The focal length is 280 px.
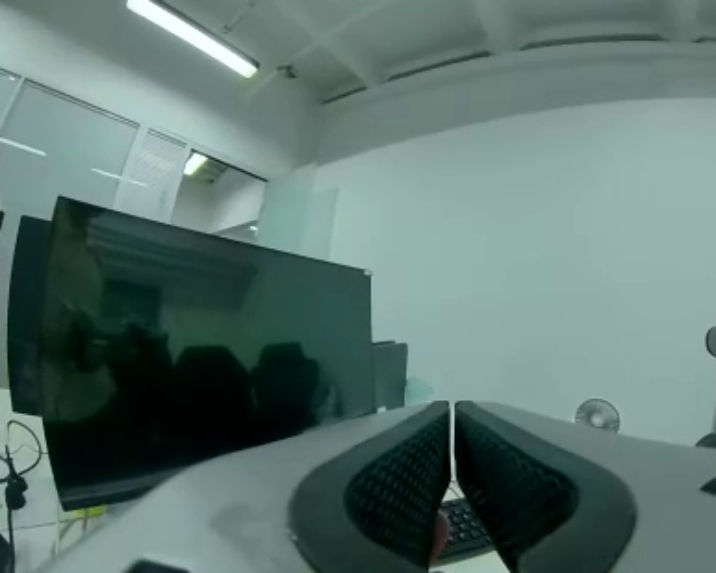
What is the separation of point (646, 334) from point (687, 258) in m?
0.465

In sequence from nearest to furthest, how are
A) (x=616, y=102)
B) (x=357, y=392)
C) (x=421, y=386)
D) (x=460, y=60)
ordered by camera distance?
(x=357, y=392)
(x=421, y=386)
(x=616, y=102)
(x=460, y=60)

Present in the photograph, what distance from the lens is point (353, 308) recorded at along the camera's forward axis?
651 millimetres

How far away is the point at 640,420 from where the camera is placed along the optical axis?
0.858 m

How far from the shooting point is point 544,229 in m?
1.313

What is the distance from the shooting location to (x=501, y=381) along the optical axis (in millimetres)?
1400

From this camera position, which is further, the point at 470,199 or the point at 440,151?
the point at 440,151

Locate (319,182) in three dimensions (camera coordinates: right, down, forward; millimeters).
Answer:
(-415, -1039, 2801)

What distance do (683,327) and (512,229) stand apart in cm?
110.0

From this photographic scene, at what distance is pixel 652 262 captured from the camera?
0.894 metres

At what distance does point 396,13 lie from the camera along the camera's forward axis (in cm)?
180.1

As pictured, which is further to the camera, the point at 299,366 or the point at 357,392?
the point at 357,392

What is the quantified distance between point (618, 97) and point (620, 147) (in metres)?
0.612

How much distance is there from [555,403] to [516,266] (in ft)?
2.651

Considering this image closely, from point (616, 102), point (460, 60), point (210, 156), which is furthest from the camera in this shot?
point (210, 156)

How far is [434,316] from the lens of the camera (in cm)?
174.1

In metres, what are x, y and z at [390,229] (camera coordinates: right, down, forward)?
(0.235, -0.435, 2.088)

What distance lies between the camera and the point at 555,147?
4.235 feet

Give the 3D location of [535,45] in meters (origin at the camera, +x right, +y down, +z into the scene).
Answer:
(1.327, -2.047, 1.517)

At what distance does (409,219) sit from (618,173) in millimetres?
1425

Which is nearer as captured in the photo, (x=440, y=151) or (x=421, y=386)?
(x=421, y=386)

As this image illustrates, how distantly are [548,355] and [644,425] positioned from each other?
25.46 inches

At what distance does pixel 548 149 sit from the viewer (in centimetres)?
132.3
